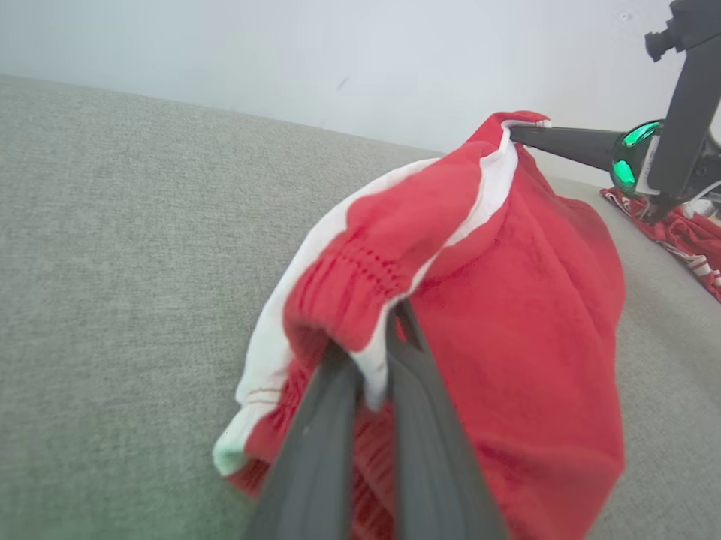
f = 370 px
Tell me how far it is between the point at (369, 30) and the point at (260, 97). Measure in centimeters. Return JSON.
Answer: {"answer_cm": 14.5}
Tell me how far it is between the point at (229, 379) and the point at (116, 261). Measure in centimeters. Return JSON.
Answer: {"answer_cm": 6.4}
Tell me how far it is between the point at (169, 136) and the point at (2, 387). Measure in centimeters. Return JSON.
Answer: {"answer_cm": 15.8}
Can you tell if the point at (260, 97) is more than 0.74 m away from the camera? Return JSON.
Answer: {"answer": false}
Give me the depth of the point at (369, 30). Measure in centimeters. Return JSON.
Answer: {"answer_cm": 41.6}
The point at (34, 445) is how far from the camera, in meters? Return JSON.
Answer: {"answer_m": 0.090}
